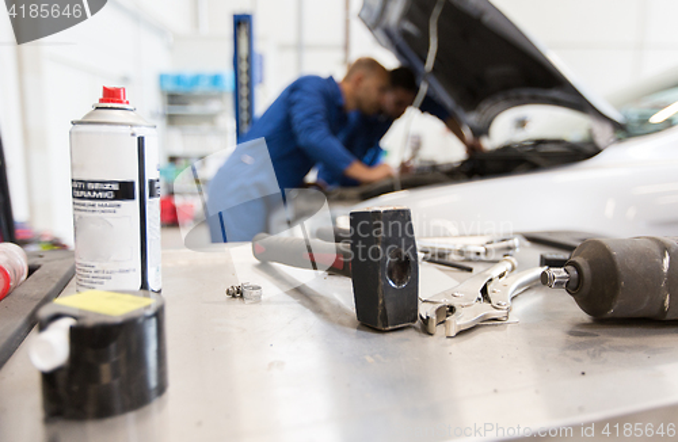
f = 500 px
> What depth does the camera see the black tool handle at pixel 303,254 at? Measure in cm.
Maybe 56.8 cm.
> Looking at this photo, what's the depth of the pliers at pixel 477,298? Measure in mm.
I'd estimate 456 mm.
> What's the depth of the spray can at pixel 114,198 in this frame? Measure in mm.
About 374 mm.
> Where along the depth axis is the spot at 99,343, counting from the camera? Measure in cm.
28.1 cm, roughly.
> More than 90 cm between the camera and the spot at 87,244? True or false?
false
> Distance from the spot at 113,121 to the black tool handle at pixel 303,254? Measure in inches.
approx 10.2 in
